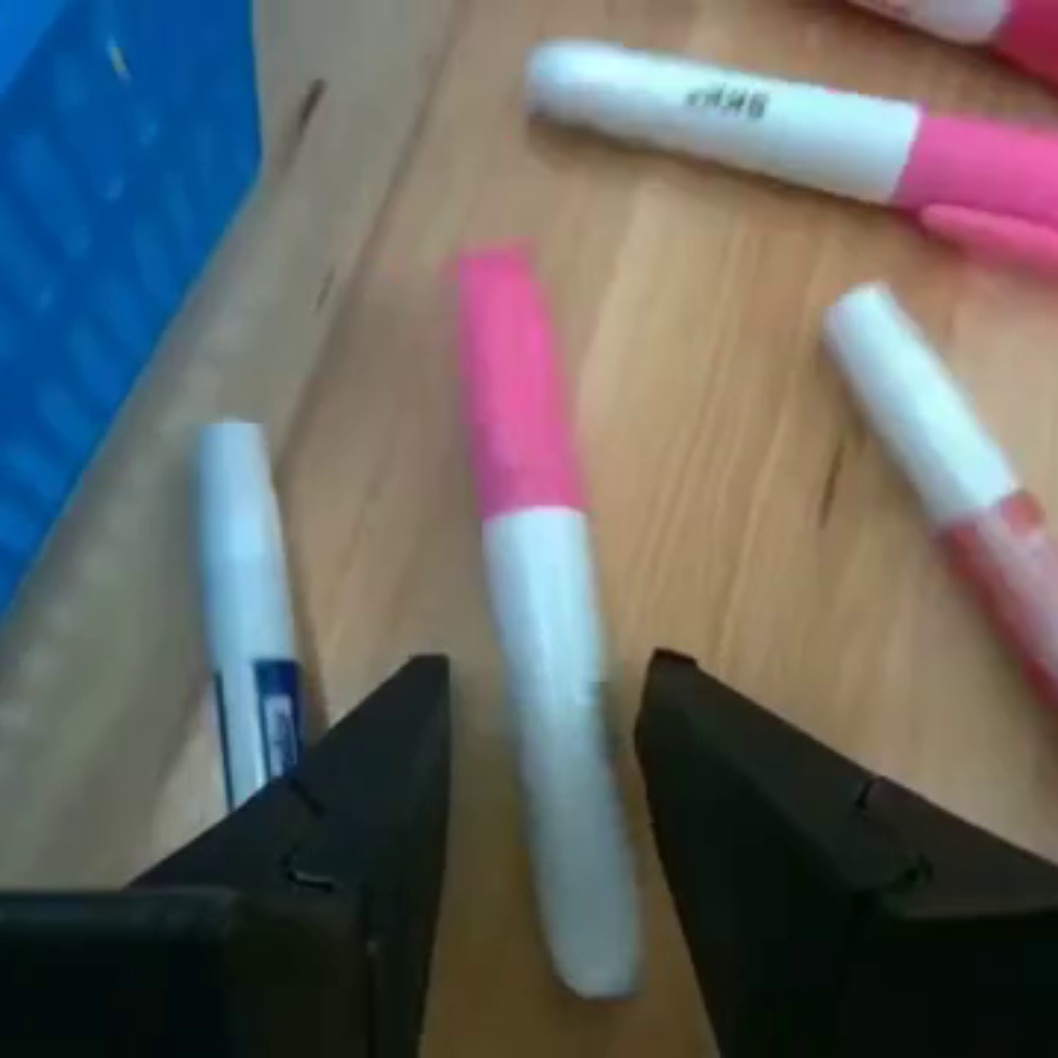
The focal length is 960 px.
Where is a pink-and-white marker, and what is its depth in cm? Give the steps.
Pixel: (527, 559)
Opposite edges: (496, 248), (596, 996)
Apparent size = √((596 − 496)² + (996 − 248)²) = 755 px
True size ≈ 8.4 cm
Distance from the camera = focal length × true size ÷ apparent size = 960 × 8.4 ÷ 755 = 10.7 cm
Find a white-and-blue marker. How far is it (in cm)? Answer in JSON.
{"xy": [242, 601], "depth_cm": 10.5}
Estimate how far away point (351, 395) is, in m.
0.118
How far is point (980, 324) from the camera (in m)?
0.113
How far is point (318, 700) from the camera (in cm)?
10.8
